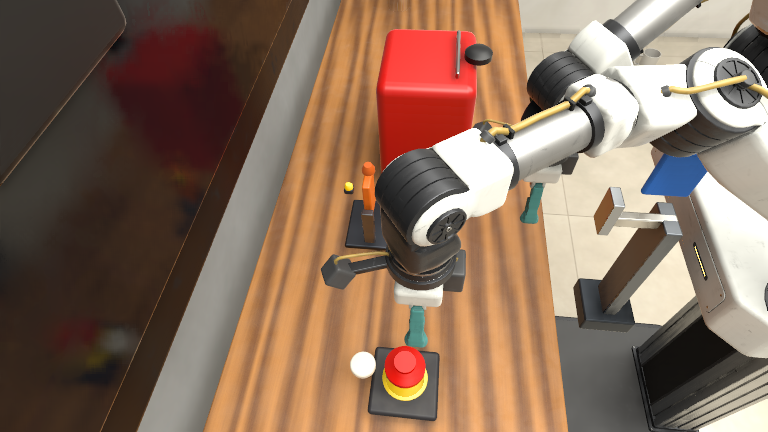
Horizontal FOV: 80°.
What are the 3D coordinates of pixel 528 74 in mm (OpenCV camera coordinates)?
(811, -794, 2586)

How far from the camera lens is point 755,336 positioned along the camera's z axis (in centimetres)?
58.0

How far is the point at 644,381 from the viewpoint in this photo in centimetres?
131.2

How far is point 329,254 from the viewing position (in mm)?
998

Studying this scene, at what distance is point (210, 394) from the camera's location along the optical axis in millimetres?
996

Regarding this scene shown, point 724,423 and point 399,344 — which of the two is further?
point 724,423

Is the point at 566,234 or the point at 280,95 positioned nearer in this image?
the point at 280,95

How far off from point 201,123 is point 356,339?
19.01 inches

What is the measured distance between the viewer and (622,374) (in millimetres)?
1344

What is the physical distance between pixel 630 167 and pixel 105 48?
2225 mm

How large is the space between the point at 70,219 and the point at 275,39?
0.64 meters

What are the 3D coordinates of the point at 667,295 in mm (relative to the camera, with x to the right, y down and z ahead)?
(1079, 303, 1754)

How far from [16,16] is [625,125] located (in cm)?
48.9

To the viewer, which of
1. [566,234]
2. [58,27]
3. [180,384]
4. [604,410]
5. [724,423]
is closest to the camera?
[58,27]

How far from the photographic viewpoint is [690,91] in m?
0.41

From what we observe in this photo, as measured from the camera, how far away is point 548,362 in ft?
2.76

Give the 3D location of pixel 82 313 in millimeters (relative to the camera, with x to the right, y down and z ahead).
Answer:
(-284, 92, 434)

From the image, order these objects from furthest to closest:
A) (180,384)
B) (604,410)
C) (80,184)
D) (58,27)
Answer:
(604,410) → (180,384) → (80,184) → (58,27)

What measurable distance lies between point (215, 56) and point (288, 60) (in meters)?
0.74

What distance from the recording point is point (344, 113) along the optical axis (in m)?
1.27

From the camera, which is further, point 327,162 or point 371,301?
point 327,162

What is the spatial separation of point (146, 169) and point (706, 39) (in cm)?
324.8

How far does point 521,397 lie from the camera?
2.646 feet
